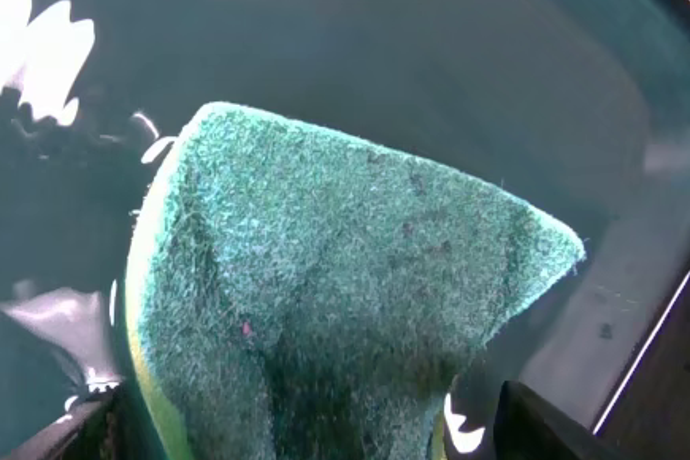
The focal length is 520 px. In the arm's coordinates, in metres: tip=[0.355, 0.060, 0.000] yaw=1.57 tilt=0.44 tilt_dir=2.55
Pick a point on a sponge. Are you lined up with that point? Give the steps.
Sponge: pixel (300, 403)
Going straight down, the gripper lands at: (312, 410)
Offset right in the image ≈ -0.005 m
Offset up in the image ≈ 0.007 m
Image right, in the arm's axes = (cos(yaw), sin(yaw)) = (cos(1.57), sin(1.57)) = (0.001, 1.000)
Image up, in the arm's axes = (-sin(yaw), cos(yaw)) = (-1.000, 0.001)
Move = offset right × image right + offset up × image up = -0.005 × (0.001, 1.000) + 0.007 × (-1.000, 0.001) = (-0.007, -0.005) m
Target = tip + move = (0.355, 0.060) + (-0.007, -0.005) = (0.348, 0.055) m
Length of the move = √((-0.007)² + (-0.005)²) = 0.009 m
Lined up (within 0.02 m)? 0.009 < 0.02, so yes
